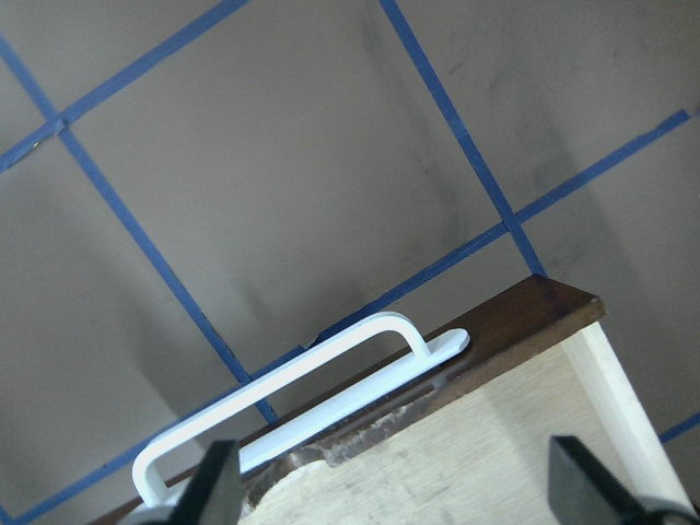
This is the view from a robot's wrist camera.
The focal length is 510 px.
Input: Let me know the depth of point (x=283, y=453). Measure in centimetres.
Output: 24.9 centimetres
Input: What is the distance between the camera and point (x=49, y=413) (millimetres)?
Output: 406 millimetres
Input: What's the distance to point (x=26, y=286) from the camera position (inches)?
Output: 15.1 inches
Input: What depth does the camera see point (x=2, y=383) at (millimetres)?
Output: 399 millimetres
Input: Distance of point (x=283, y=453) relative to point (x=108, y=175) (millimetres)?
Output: 246 millimetres
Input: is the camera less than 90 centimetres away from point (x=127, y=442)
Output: Yes
